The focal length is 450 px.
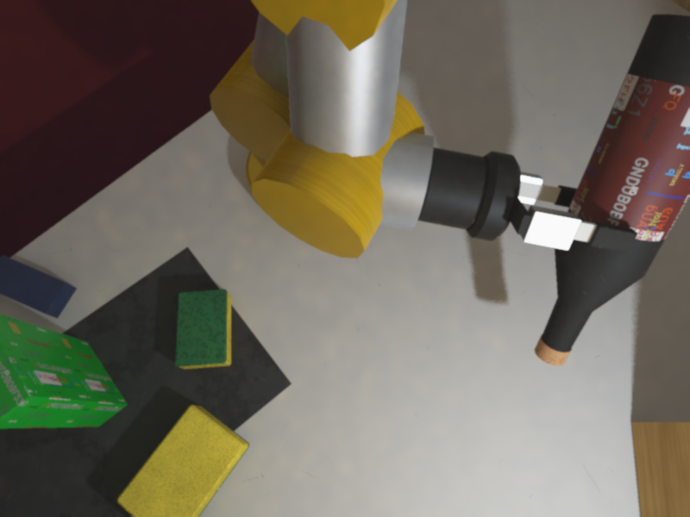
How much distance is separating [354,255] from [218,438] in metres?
0.252

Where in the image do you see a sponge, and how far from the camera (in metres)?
(185,468), 0.462 metres

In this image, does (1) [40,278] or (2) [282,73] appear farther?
(1) [40,278]

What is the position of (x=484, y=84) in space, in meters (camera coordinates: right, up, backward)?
(0.209, 0.262, -0.682)

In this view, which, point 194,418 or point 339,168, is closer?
point 339,168

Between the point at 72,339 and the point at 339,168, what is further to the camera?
the point at 72,339

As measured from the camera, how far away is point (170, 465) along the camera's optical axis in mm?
463

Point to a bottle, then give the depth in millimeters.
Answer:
(628, 183), 340 millimeters

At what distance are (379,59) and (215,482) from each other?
42.1cm

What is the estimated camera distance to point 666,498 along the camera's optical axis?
17.81 inches

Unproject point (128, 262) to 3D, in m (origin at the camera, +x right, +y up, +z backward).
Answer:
(-0.274, -0.005, -0.576)

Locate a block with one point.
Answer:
[34,287]

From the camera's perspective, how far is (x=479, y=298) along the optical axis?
56.8 centimetres

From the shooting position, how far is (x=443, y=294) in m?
0.569

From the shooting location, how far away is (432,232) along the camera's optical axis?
1.960 feet

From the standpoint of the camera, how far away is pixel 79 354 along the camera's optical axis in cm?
49.4

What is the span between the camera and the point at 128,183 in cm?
61.4

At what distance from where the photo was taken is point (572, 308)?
1.356ft

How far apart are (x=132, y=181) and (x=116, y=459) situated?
0.348 meters

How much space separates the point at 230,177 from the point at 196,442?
337 millimetres
